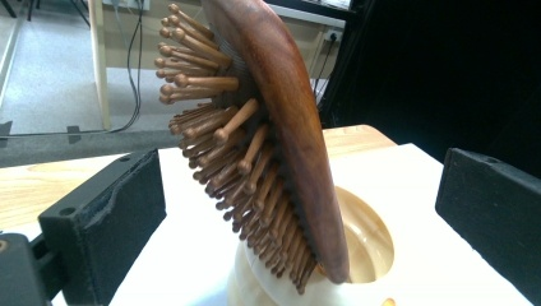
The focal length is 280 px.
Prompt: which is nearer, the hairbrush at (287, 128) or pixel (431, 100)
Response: I'd say the hairbrush at (287, 128).

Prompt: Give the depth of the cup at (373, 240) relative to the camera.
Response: Around 0.186 metres.

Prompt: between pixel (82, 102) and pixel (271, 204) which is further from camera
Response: Pixel (82, 102) is farther.

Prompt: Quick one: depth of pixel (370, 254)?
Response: 0.183 metres or so.

